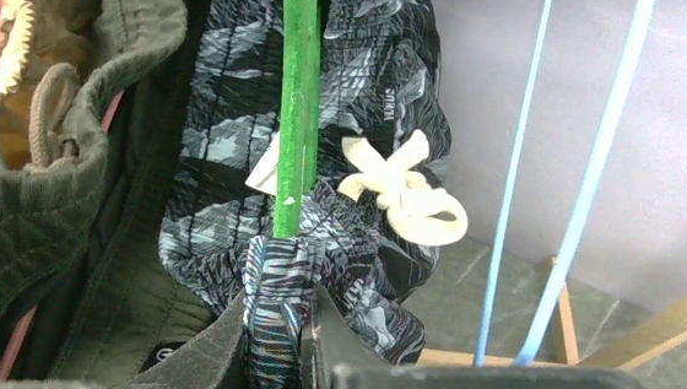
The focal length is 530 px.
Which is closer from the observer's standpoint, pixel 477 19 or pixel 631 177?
pixel 477 19

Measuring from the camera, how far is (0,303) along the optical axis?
0.150 m

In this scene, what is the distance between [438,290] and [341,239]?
44.6 cm

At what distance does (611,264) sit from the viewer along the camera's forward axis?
0.577 m

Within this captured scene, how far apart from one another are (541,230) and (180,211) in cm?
46.2

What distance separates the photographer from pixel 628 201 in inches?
20.20

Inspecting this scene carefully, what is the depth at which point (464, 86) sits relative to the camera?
0.486 meters

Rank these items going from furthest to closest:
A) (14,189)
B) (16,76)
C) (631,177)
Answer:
(631,177) > (16,76) > (14,189)

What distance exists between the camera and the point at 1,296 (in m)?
0.150

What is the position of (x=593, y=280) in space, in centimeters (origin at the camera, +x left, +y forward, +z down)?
(-27.6, 60.4, 9.6)

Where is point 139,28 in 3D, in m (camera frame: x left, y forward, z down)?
(0.081, 0.209, -0.065)

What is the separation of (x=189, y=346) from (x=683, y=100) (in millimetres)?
450

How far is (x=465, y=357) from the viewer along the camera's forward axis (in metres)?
0.511

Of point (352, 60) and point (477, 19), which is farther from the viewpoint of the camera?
point (477, 19)

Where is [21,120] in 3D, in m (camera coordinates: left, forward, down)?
(0.131, 0.209, -0.030)

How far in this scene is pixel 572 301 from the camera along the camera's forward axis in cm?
59.6

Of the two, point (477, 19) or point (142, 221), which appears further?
point (477, 19)

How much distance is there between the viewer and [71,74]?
0.197 m

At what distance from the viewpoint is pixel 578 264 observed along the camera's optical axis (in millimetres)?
596

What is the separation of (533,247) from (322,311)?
536mm

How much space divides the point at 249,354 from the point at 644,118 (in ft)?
1.451

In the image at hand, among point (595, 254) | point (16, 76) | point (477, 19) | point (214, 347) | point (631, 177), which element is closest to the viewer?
point (214, 347)

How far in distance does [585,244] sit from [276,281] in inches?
20.77
